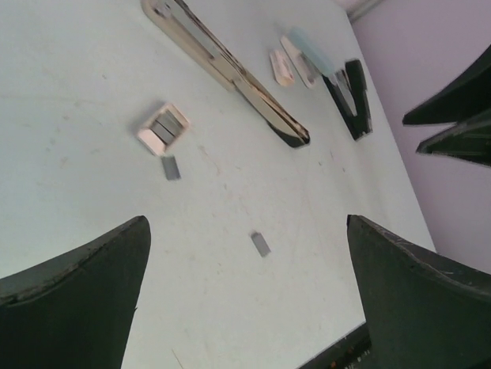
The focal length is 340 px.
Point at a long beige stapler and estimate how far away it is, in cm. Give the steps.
Pixel: (169, 13)
Edge pixels: (216, 79), (236, 60)
Size in pixels = sqrt((236 - 216)^2 + (79 - 60)^2) = 28 px
True size ≈ 3.7 cm
Distance = focal length * true size / size in pixels = 340 * 3.7 / 28 = 44.9 cm
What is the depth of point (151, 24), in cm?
40.7
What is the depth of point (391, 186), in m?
0.728
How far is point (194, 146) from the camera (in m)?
0.390
